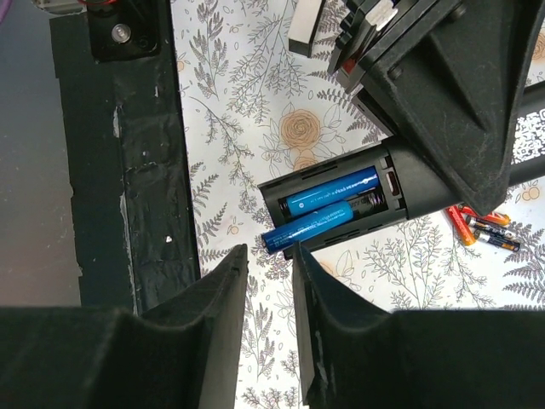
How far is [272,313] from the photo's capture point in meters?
0.320

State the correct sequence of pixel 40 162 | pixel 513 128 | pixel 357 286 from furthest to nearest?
pixel 40 162 → pixel 357 286 → pixel 513 128

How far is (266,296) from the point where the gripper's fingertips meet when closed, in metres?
0.183

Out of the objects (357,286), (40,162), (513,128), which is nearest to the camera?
(513,128)

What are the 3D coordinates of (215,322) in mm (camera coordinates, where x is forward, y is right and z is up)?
(67, -12, -23)

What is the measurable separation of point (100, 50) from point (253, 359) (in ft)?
1.126

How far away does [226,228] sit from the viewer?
32.5cm

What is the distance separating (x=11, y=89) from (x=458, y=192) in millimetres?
421

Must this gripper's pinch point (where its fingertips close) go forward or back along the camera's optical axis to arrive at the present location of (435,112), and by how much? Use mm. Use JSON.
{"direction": "back", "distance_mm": 18}

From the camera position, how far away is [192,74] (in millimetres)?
334

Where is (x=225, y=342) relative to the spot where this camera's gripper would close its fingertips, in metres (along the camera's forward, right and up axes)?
(-0.070, -0.010, -0.013)

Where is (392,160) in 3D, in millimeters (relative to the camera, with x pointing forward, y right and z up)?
(145, 52, 21)

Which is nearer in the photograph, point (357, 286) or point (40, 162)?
point (357, 286)

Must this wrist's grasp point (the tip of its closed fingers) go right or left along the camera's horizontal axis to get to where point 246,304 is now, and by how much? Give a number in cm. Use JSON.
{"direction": "left", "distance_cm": 2.4}

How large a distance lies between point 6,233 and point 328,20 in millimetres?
390

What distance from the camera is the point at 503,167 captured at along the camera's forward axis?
0.446ft

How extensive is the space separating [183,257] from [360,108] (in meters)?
0.229

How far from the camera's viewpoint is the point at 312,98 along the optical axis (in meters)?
0.326

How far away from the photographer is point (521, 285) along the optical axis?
1.011 ft

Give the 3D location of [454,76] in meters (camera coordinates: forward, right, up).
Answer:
(0.124, 0.068, 0.049)

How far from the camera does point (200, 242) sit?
32.6cm

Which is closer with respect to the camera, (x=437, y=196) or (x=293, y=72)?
(x=437, y=196)

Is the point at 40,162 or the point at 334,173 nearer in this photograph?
the point at 334,173

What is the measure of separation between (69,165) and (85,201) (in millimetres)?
41

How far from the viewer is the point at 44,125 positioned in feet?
1.117

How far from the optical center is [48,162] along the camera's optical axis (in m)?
0.338

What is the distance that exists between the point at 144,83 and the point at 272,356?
0.981 ft
